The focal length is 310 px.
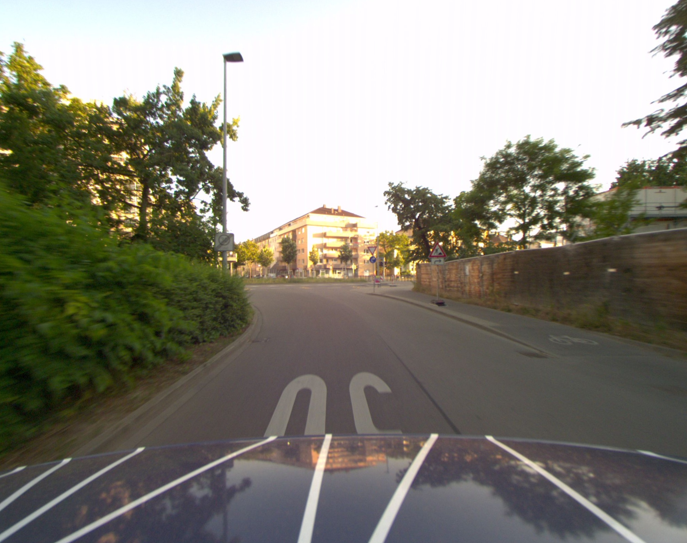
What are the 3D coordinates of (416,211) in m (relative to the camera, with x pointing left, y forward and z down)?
(-5.25, 23.28, -4.36)

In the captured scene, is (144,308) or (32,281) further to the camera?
(144,308)

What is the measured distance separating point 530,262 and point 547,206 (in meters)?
3.26

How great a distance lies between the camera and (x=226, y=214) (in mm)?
14440

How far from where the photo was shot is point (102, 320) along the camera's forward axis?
11.6ft

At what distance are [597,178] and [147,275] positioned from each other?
17.1 metres

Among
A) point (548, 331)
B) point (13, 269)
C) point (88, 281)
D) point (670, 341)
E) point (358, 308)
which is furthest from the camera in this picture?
point (358, 308)

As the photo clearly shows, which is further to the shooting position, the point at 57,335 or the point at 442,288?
the point at 442,288

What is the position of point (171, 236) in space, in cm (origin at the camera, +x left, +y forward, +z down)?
(563, 991, -111)

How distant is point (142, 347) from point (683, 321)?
9.65m

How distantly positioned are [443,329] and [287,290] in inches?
793

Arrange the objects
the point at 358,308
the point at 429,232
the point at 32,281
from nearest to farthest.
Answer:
1. the point at 32,281
2. the point at 358,308
3. the point at 429,232

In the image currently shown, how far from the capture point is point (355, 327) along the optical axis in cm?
987

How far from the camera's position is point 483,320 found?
1078 centimetres

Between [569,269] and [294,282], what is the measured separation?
3396 cm

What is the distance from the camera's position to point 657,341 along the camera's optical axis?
269 inches

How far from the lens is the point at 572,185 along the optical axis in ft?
46.7

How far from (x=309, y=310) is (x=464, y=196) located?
8.70 meters

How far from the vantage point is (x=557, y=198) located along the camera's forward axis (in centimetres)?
1540

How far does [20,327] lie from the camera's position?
215 cm

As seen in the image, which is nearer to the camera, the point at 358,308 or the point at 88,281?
the point at 88,281

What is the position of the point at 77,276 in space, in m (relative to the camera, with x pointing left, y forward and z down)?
(3.27, 3.67, 0.07)

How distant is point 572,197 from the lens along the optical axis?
14561 mm
